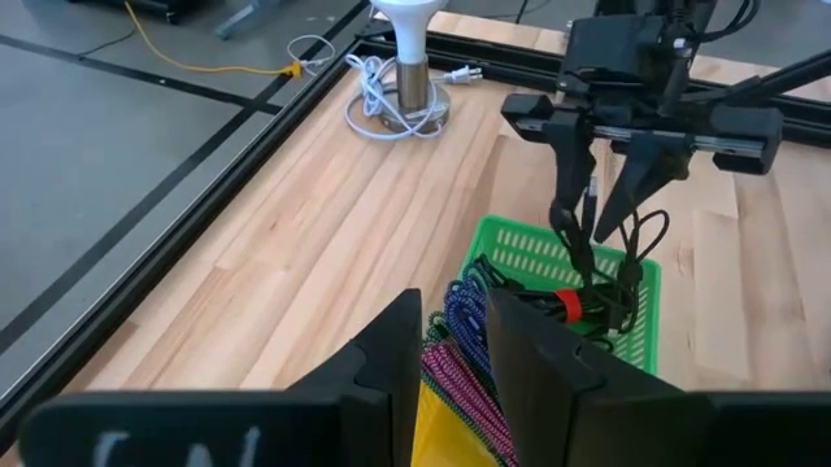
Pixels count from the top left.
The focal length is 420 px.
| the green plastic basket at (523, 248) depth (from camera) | 15.0 inches |
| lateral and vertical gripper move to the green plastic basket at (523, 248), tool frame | 3.3 inches to the right / 3.3 inches down |
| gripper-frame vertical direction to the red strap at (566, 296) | Down |
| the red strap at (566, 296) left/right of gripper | Right |
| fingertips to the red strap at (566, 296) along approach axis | 8.1 inches |
